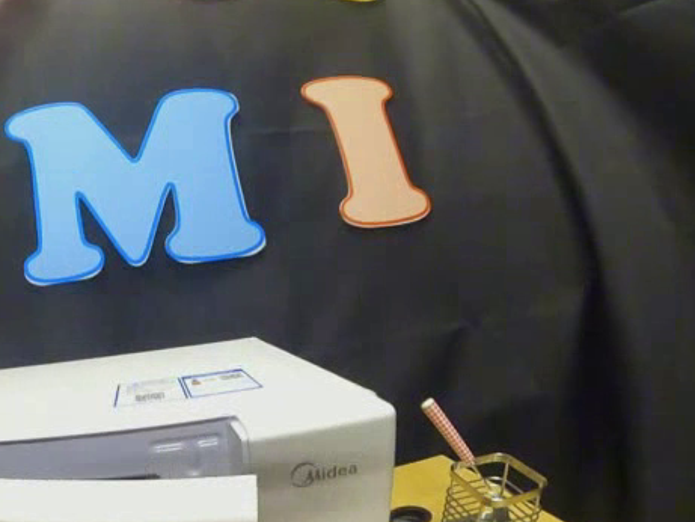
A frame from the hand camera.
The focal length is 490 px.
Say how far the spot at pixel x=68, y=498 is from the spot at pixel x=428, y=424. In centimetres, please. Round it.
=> about 66 centimetres
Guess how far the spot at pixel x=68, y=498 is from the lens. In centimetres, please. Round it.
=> about 13 centimetres
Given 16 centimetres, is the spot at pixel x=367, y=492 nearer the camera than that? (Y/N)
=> N
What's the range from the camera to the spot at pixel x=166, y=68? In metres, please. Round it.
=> about 0.68 metres
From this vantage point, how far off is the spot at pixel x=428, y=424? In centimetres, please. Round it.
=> about 72 centimetres
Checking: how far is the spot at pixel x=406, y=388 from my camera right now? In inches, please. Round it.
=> about 28 inches
